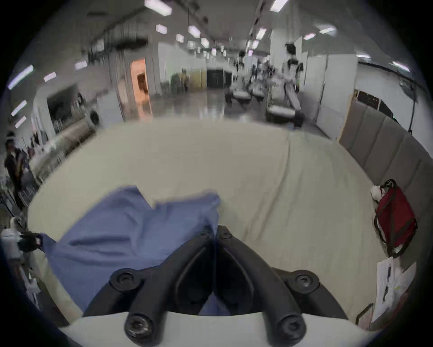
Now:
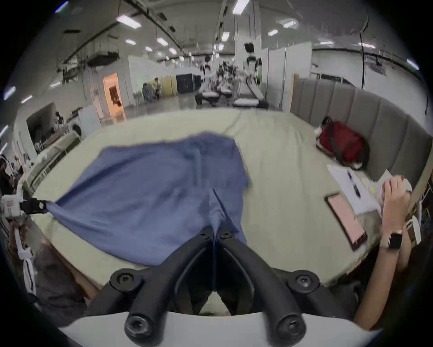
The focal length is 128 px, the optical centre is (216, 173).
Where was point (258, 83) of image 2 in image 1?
[297, 91]
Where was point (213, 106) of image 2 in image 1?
[244, 110]
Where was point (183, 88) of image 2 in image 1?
[212, 84]
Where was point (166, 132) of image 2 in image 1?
[184, 166]
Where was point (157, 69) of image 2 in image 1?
[188, 59]
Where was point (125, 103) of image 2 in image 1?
[151, 92]
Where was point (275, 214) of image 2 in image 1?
out of view
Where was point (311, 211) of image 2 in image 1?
out of view
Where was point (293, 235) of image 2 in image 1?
out of view
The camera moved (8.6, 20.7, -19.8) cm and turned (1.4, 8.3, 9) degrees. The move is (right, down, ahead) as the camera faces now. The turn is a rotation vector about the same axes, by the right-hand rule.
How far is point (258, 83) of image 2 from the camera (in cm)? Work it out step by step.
Same point in image 1: (297, 91)
Lens distortion: too large to triangulate
Depth by eye: about 200.7 cm
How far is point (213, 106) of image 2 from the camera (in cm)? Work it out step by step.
Same point in image 1: (244, 110)
Lens distortion: too large to triangulate
Depth by eye: about 312.5 cm
